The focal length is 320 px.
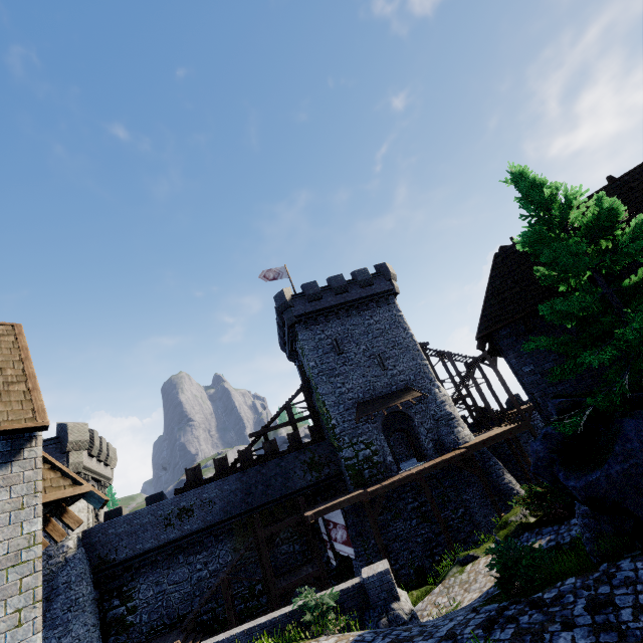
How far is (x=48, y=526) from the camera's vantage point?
22.6 feet

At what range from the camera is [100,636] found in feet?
61.3

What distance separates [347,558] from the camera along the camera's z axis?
76.0 feet

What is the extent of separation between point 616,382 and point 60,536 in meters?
13.3

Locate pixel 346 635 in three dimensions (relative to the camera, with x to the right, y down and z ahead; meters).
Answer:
(0.60, 7.68, 7.87)

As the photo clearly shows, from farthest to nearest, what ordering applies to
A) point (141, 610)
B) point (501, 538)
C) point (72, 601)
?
point (141, 610)
point (72, 601)
point (501, 538)

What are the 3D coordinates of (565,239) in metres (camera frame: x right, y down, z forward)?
(6.02, -2.02, 7.94)

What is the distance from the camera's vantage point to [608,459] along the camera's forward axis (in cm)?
704

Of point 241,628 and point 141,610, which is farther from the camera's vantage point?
point 141,610

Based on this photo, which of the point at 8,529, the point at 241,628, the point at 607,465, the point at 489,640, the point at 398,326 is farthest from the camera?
the point at 398,326

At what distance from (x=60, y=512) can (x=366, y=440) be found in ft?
67.9

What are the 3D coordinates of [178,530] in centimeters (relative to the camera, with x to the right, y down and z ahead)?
(-977, 1429, 2194)

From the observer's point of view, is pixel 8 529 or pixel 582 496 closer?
pixel 8 529

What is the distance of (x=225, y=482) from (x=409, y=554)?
13425mm

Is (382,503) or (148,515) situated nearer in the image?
(382,503)

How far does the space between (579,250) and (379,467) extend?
66.5 feet

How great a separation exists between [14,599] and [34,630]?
52cm

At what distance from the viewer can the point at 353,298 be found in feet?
96.0

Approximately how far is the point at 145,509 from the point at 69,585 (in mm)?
4866

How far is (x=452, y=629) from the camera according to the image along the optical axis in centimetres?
677

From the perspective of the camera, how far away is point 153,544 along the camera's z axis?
70.2ft

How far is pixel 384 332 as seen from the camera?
93.9 ft

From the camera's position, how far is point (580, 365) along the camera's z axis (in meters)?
8.23
